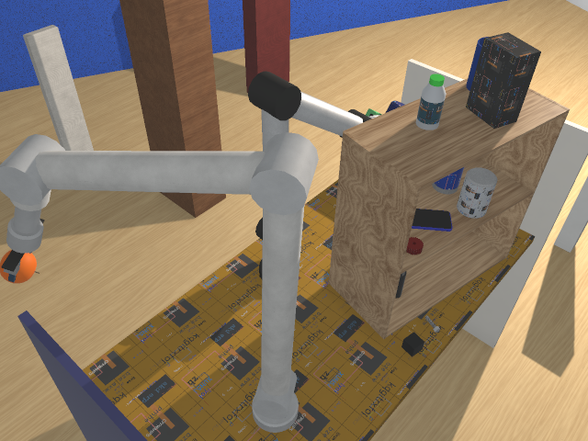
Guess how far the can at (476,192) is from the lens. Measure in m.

Around 1.32 metres

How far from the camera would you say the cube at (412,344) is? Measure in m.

Around 1.37 metres

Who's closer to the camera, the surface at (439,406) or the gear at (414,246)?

The gear at (414,246)

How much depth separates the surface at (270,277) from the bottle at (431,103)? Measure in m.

Around 0.27 metres

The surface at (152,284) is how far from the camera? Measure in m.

Around 2.55 metres

